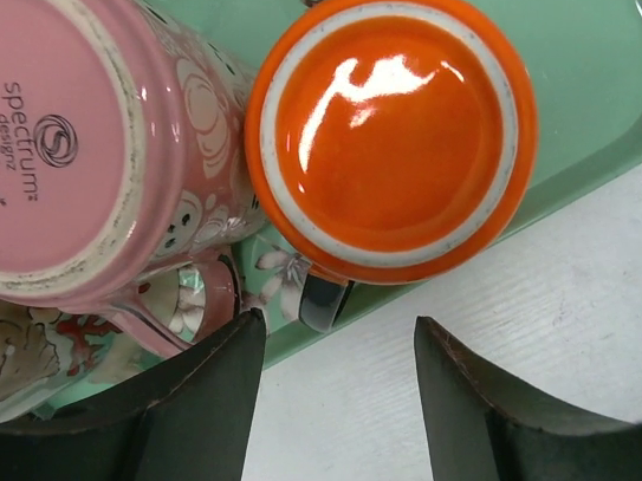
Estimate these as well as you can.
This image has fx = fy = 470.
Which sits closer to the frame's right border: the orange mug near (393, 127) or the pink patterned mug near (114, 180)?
the orange mug
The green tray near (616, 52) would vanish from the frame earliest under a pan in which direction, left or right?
left
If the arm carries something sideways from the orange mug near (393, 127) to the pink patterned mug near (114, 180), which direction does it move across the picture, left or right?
left
